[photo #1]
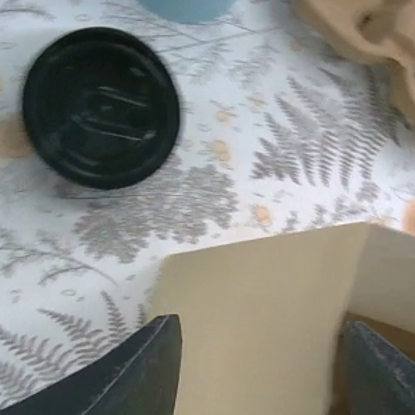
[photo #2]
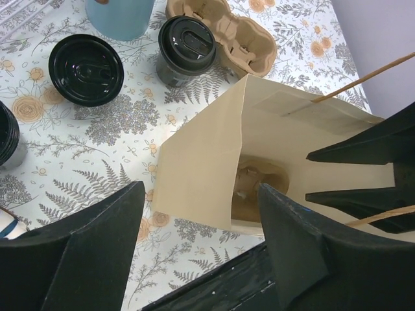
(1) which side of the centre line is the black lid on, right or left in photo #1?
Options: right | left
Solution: left
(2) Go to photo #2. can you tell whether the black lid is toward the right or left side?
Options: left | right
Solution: left
